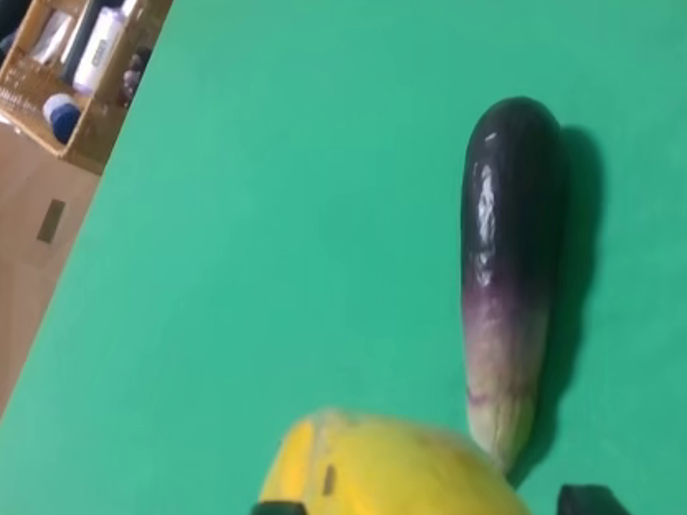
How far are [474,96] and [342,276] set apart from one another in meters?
0.113

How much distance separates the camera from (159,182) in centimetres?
69.0

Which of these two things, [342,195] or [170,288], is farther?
[170,288]

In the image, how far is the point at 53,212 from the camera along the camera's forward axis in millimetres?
2372

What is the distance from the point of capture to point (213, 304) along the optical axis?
59.4 centimetres

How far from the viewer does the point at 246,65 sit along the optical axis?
2.163 feet

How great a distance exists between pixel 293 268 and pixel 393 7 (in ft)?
0.514

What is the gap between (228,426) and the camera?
21.39 inches

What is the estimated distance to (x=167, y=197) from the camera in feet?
2.213

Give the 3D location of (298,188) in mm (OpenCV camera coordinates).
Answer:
(-26, -39, 573)

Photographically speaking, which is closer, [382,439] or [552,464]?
[382,439]

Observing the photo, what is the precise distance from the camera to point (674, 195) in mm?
388

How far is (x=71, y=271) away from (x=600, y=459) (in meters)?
0.471

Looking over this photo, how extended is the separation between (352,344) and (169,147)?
0.862ft

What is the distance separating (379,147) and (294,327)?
10.5cm

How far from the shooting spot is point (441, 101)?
50.8 cm

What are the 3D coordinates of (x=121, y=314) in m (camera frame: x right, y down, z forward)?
(-0.144, 0.037, 0.666)

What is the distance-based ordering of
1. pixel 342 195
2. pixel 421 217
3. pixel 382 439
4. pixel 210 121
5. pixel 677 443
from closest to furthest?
1. pixel 382 439
2. pixel 677 443
3. pixel 421 217
4. pixel 342 195
5. pixel 210 121

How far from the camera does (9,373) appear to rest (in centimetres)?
225.6

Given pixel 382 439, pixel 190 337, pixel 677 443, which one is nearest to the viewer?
pixel 382 439

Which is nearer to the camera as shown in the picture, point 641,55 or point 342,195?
point 641,55

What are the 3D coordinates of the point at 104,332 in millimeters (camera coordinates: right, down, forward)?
(-156, 50, 672)

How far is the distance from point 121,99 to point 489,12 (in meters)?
0.698
